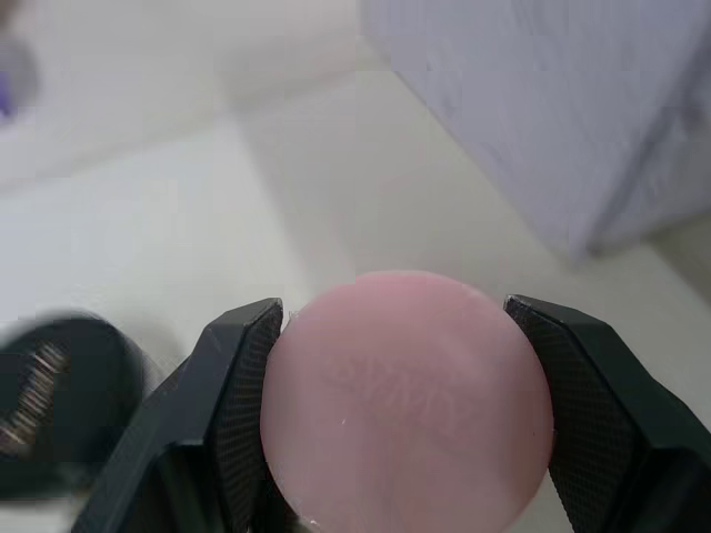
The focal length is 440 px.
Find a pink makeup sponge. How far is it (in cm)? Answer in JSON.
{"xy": [408, 413], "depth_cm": 7.1}
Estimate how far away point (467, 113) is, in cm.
17.7
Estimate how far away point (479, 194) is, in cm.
17.8
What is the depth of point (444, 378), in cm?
7.3
